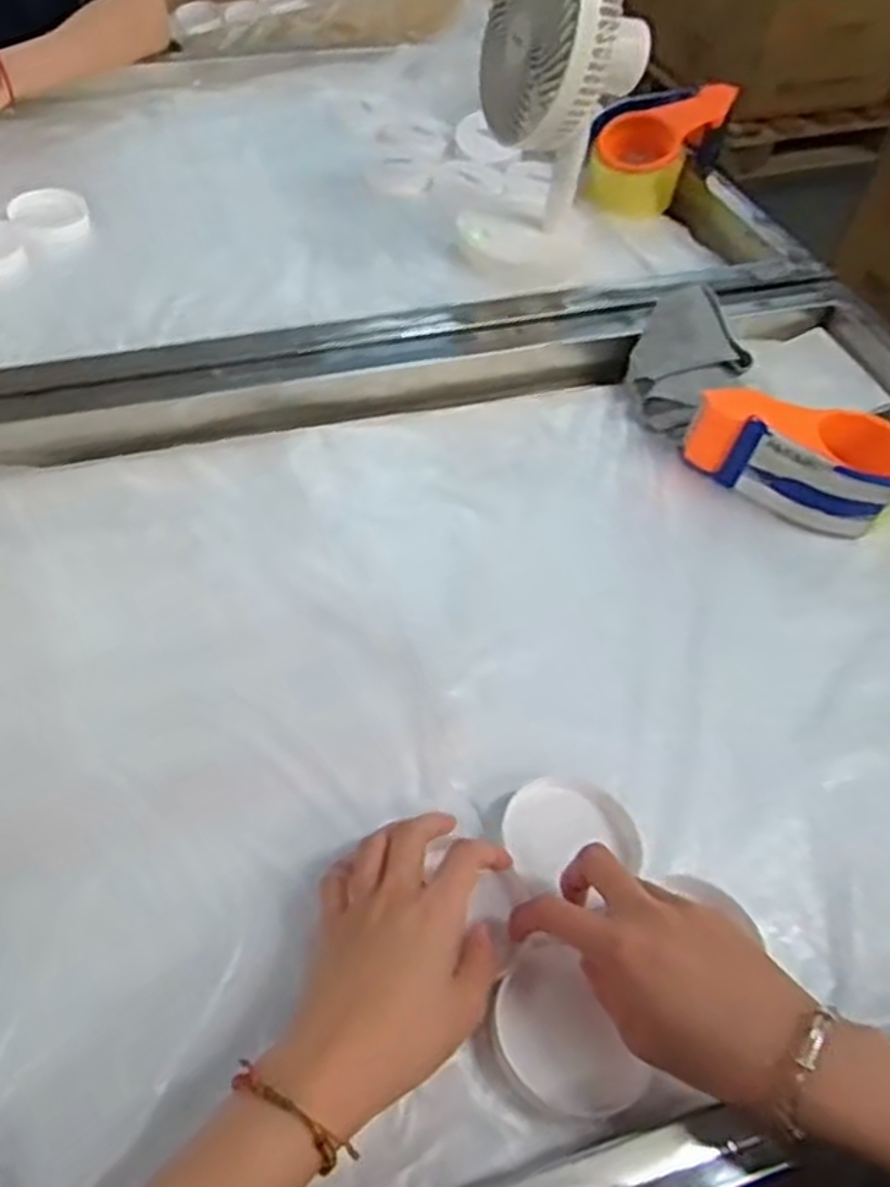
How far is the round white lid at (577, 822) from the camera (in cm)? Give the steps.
Edges: (500, 836), (640, 836)
Real size ≈ 8.1 cm
Size in pixels = 640 − 500 = 140 px
Focal length ≈ 930 px
Depth = focal length × real size ÷ size in pixels = 930 × 8.1 ÷ 140 = 53.8 cm
